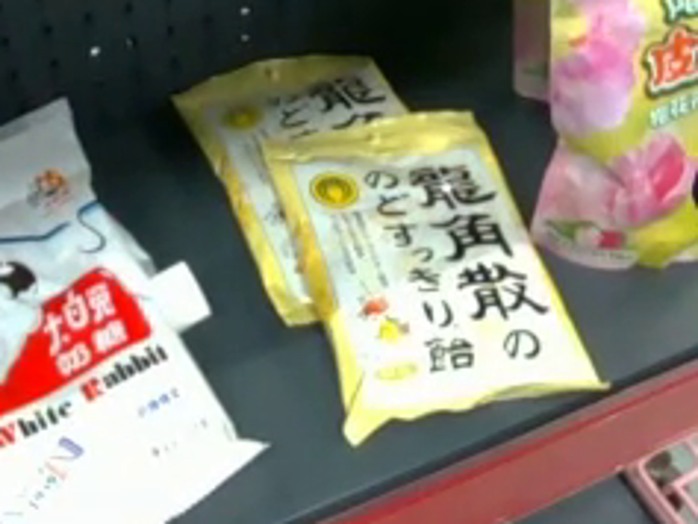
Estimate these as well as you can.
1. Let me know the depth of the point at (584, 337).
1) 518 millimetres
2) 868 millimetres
1
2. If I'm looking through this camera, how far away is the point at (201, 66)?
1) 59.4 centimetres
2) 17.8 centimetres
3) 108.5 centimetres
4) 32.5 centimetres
1
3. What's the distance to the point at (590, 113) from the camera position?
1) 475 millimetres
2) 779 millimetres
1
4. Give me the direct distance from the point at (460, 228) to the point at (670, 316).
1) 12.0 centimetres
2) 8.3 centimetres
1
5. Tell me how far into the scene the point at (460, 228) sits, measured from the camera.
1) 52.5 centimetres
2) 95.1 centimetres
1
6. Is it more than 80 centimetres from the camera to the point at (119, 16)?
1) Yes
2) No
2
